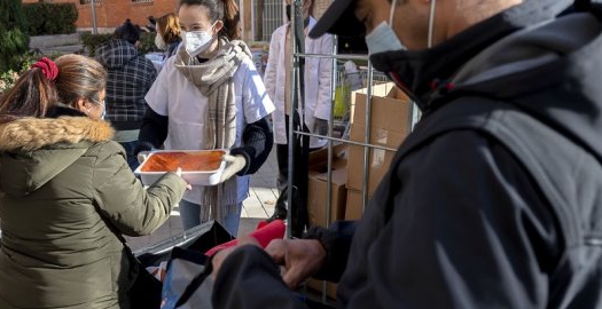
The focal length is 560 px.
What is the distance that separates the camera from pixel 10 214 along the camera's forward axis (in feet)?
6.89

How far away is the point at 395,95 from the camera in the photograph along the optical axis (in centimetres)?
282

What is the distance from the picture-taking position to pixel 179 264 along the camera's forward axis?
1.90 meters

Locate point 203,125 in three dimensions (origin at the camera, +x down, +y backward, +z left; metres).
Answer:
(-0.16, -3.02, 0.53)

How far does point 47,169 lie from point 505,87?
5.53ft

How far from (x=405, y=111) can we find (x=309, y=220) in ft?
2.68

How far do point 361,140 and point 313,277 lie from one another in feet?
4.50

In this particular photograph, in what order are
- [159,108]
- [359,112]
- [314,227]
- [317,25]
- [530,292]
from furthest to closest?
[159,108]
[359,112]
[314,227]
[317,25]
[530,292]

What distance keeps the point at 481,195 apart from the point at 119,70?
12.8 feet

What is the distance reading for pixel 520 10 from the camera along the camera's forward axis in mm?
868

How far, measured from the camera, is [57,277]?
2.13 meters

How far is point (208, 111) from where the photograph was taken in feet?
9.76

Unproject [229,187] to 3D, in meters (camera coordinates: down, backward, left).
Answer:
(0.18, -3.05, 0.39)

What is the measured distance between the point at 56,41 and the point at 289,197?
16.6m

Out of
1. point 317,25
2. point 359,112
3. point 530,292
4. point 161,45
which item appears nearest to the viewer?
point 530,292

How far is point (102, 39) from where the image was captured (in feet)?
43.7

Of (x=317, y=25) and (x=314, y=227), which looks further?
(x=314, y=227)

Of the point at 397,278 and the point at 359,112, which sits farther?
the point at 359,112

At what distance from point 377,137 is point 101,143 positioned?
1165mm

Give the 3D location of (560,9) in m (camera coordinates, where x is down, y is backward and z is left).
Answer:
(-0.23, -0.91, -0.41)

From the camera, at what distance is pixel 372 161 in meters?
2.59

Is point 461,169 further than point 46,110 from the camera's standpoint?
No

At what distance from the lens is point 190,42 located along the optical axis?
9.77 feet
